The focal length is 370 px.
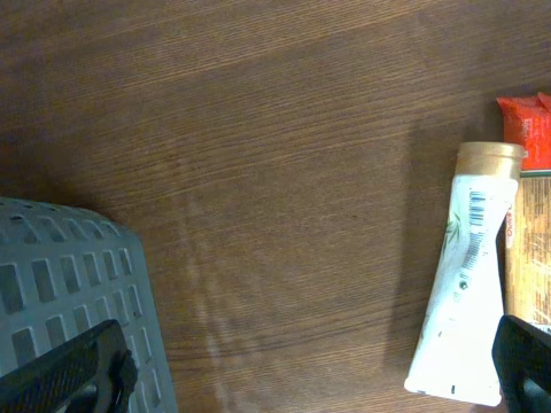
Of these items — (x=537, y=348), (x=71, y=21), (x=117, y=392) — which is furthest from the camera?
(x=71, y=21)

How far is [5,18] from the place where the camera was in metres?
0.415

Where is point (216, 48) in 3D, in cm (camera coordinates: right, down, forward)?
(-5.6, -15.2, 36.5)

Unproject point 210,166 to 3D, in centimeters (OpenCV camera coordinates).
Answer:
(-6.1, -3.8, 36.5)

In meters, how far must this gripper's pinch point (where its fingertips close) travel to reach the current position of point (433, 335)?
0.246

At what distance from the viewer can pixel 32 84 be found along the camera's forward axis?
0.408 metres

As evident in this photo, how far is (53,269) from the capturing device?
24.3cm

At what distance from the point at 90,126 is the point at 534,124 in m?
0.408

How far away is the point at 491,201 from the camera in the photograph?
269 millimetres

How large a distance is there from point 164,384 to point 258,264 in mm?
140

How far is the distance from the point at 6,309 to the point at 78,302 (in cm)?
5.4

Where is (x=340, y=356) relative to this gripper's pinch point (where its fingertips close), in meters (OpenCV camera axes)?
(0.051, 0.104, 0.242)

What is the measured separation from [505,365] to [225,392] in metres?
0.328

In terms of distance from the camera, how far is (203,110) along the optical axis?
36.7cm

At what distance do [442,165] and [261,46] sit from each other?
0.202 m

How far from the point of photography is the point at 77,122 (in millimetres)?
396

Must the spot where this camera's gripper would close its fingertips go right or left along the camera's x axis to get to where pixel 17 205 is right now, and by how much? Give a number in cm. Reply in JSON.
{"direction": "left", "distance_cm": 17.3}

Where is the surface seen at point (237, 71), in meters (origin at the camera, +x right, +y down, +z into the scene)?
(-0.036, -0.128, 0.360)

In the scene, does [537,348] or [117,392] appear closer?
[537,348]

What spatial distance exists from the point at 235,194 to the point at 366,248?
0.132m

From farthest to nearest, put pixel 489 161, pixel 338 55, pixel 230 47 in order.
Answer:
pixel 230 47
pixel 338 55
pixel 489 161

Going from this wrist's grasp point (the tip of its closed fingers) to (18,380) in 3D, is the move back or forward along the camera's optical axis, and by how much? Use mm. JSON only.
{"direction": "back", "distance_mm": 24}

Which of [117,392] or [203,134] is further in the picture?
[203,134]

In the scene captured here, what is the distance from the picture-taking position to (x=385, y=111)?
12.98 inches

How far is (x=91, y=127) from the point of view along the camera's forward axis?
15.47 inches

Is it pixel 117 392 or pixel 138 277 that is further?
pixel 138 277

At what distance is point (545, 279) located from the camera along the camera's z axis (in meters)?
0.271
